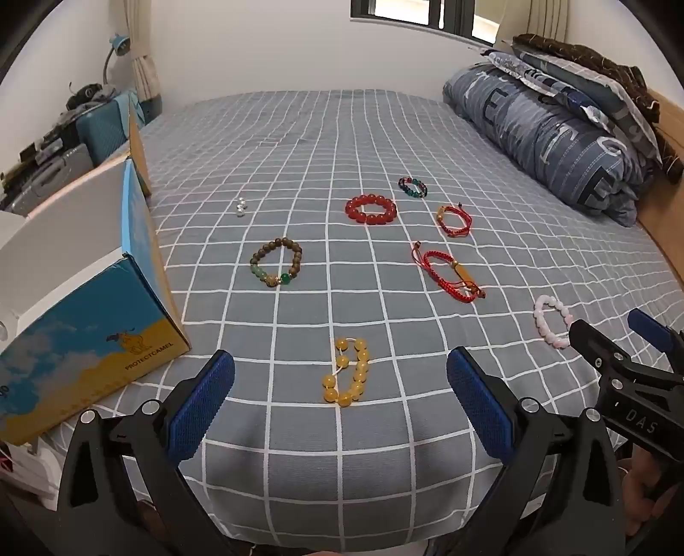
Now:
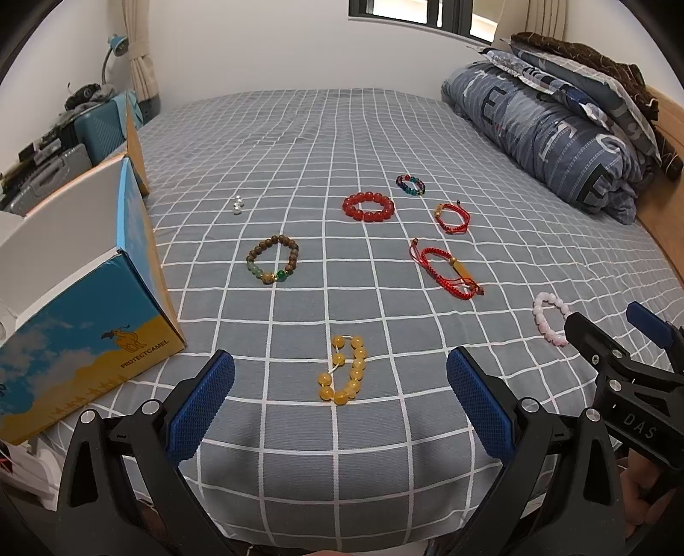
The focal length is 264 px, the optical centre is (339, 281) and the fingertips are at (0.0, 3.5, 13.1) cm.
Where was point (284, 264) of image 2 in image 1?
[288, 267]
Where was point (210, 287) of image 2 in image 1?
[214, 289]
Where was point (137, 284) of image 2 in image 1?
[142, 287]
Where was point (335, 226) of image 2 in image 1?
[338, 229]
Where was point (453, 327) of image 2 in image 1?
[455, 330]
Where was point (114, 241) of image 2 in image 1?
[119, 244]
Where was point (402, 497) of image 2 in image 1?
[405, 497]
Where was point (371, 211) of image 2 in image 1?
[374, 214]
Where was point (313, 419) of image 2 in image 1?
[318, 420]
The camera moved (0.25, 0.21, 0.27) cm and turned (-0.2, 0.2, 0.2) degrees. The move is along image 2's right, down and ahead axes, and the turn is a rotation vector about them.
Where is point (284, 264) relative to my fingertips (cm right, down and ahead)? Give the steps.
Match in image 1: (288, 267)
Lens distortion: small
Without the rotation = (288, 267) rotated by (0.2, -0.2, -0.2) degrees = (287, 266)
Shift in x = 287 - 284 = 3 px, too small to triangulate
Estimated depth ~ 26.7 cm
Right of the camera = (x - centre x) * depth / focal length = (284 - 339) * 26.7 / 264 = -5.6 cm
Down from the camera = (y - centre y) * depth / focal length = (264 - 281) * 26.7 / 264 = -1.7 cm
From the fingertips = (right, down, depth) - fingertips = (-5.6, -1.7, 26.7) - (0.0, 3.5, 13.1) = (-5.6, -5.2, 13.6) cm
Between the fingers? no
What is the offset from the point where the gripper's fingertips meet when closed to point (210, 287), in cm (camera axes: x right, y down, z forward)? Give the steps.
Match in image 1: (214, 289)
Lens distortion: small
Without the rotation = (214, 289) rotated by (0.2, -0.2, -0.2) degrees = (213, 289)
Shift in x = 213 - 210 = 3 px, too small to triangulate
Estimated depth ~ 24.4 cm
Right of the camera ~ -13.1 cm
Down from the camera ~ 0.6 cm
From the fingertips = (right, down, depth) - fingertips = (-13.1, 0.6, 24.4) - (0.0, 3.5, 13.1) = (-13.1, -2.9, 11.3) cm
Between the fingers? no
